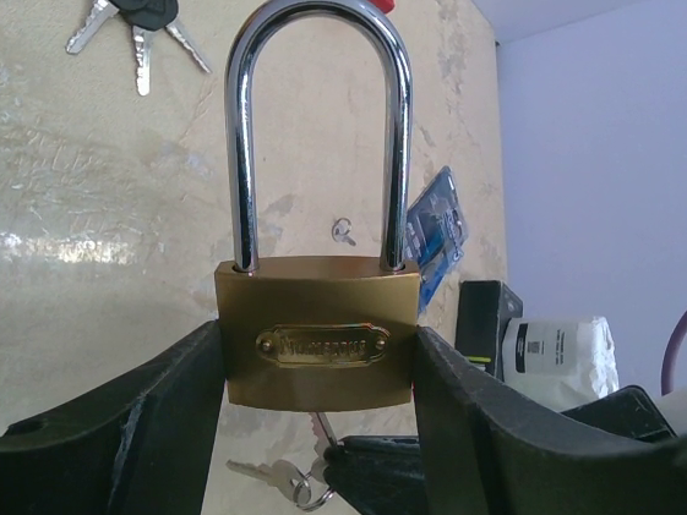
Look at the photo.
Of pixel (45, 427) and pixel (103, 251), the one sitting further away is pixel (103, 251).
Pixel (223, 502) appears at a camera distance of 29.3 centimeters.
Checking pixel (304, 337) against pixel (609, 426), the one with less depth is pixel (304, 337).
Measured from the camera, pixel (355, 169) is 43.5 centimeters away.
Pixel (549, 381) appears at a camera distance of 53.9 centimeters.
